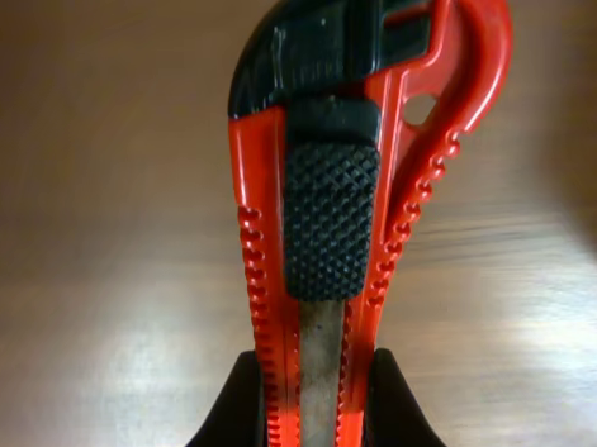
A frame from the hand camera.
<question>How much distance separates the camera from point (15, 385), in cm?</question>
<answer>34.6 cm.</answer>
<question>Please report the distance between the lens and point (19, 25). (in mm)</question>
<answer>244 mm.</answer>
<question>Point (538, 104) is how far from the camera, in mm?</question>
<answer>241 mm.</answer>
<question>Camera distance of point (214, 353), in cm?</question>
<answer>32.1 cm.</answer>
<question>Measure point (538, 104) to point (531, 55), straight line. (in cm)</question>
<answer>2.9 cm.</answer>
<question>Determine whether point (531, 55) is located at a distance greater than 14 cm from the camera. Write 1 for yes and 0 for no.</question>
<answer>1</answer>
